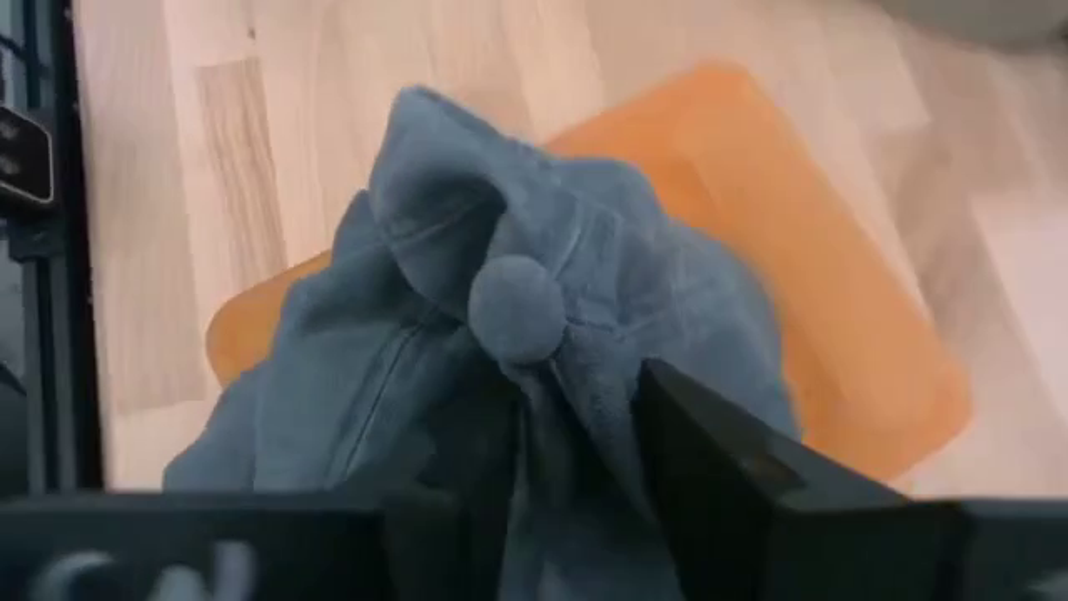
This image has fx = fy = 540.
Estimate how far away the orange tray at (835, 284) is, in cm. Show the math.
Real span ≈ 25.0 cm
Edges: (637, 99), (940, 446)
Span in pixels = √((940 - 637)² + (446 - 99)²) = 461 px
Depth = focal length × real span / span in pixels = 540 × 25.0 / 461 = 29.3 cm
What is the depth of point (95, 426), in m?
0.259
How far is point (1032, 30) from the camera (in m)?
0.323
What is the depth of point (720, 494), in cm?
7.0
